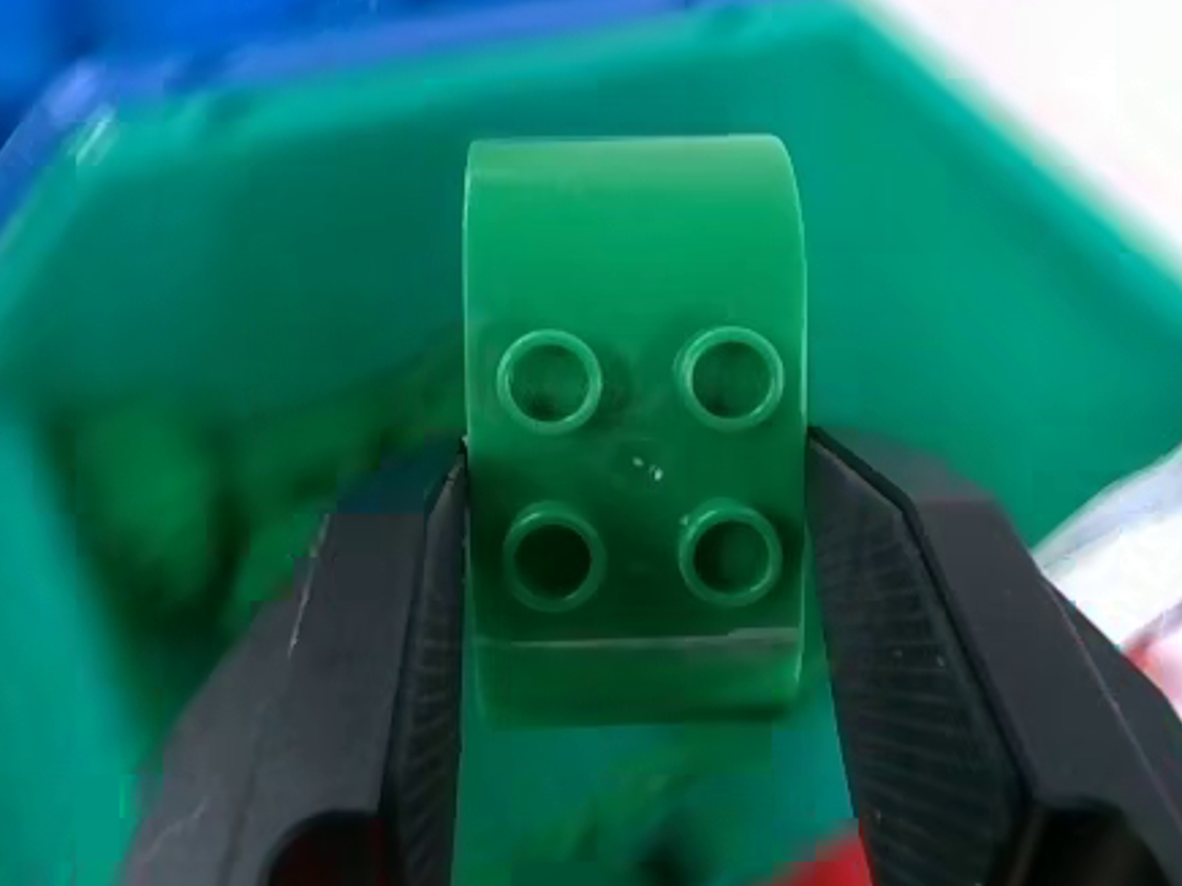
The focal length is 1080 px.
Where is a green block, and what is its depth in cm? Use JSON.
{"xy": [629, 425], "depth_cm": 9.4}
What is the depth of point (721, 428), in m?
0.09
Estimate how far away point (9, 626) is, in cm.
12.7
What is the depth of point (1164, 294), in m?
0.16
